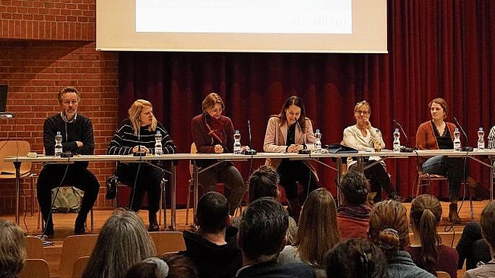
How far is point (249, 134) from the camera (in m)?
5.721
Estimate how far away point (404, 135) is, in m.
5.996
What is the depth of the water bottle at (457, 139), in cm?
605.5
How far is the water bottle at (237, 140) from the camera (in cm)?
582.8
